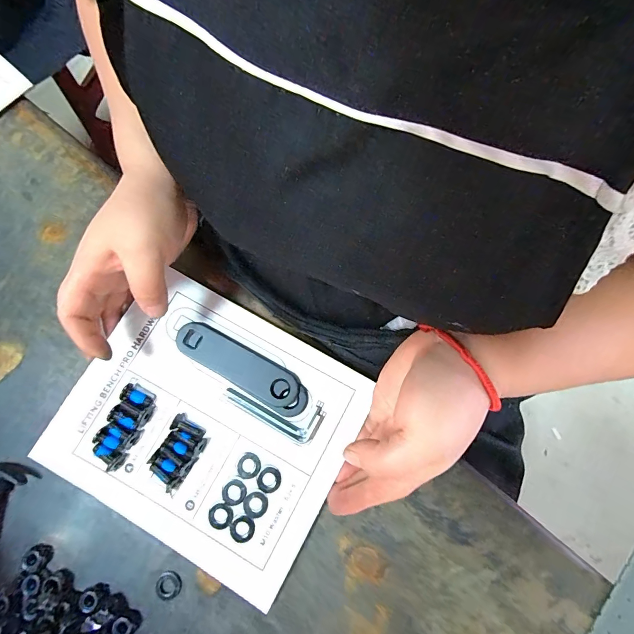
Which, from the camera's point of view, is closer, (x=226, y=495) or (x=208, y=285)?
(x=226, y=495)

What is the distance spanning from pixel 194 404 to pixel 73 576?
6.32 inches

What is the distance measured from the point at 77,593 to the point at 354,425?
25.1cm

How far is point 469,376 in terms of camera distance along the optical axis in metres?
0.20

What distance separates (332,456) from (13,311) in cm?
32.5

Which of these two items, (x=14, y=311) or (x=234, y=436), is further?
(x=14, y=311)

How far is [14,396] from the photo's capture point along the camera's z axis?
12.46 inches

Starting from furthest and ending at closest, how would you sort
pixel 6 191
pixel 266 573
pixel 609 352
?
pixel 6 191, pixel 266 573, pixel 609 352

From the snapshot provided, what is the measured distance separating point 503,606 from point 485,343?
0.22 m

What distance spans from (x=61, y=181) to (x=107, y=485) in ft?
0.98

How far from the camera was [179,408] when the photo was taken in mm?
299

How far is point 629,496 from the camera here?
3.302ft

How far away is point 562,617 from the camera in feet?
0.89

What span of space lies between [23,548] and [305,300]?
0.30m

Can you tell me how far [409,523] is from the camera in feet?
0.95

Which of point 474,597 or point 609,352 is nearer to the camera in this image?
point 609,352

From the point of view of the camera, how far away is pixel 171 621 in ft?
0.90

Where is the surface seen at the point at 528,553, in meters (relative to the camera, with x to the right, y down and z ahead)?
(0.167, 0.187, 0.281)

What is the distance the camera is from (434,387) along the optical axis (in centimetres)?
20.8

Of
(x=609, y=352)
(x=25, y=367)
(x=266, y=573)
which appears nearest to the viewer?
(x=609, y=352)

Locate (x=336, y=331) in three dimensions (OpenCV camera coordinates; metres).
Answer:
(0.017, 0.012, 0.302)

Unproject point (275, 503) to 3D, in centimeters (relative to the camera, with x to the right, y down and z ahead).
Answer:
(-3.3, 14.7, 28.3)

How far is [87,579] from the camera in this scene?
0.924ft
